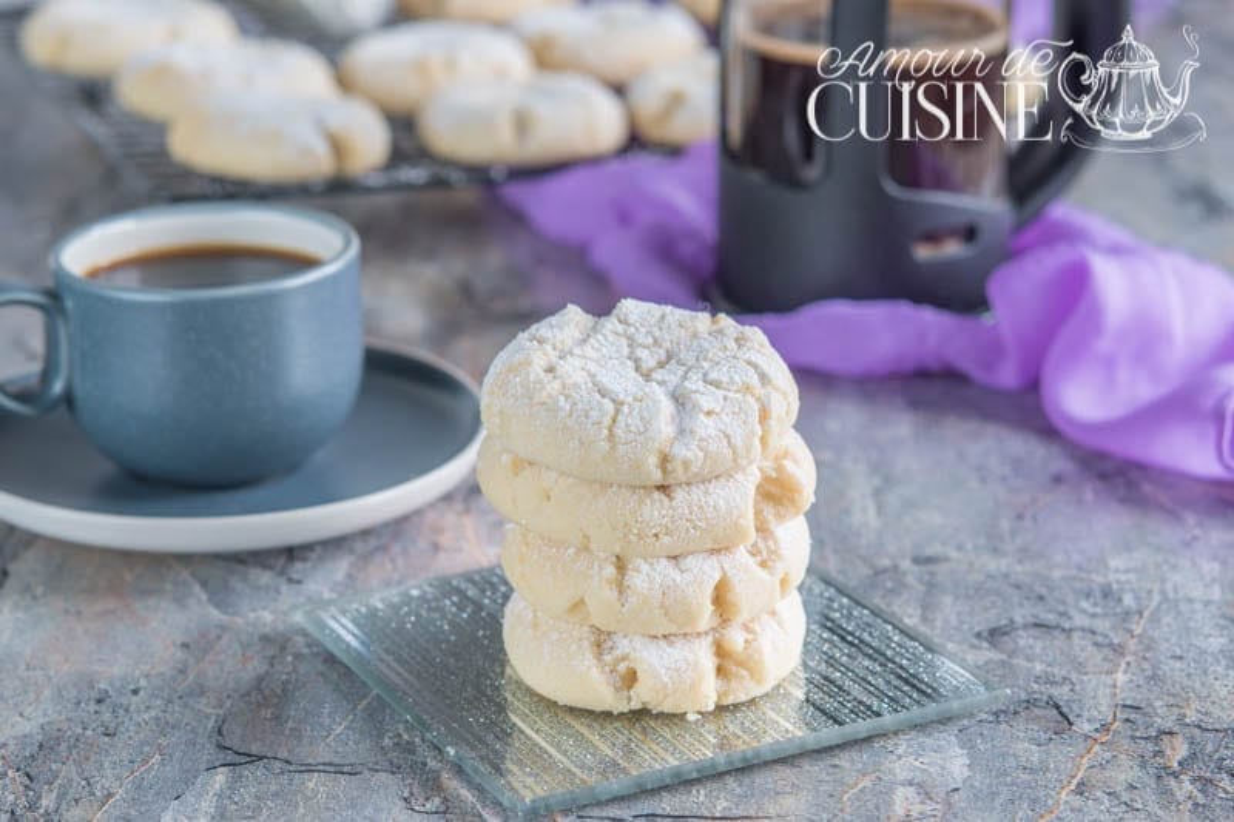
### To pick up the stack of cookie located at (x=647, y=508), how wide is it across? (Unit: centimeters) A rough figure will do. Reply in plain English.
About 6cm, judging by the image.

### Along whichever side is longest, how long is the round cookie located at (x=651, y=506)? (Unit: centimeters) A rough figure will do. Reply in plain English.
It measures roughly 6cm.

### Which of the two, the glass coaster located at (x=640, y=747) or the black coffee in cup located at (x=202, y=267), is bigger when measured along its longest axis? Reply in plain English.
That's the glass coaster.

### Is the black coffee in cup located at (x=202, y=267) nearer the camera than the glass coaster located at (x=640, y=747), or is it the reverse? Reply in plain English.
It's the glass coaster.

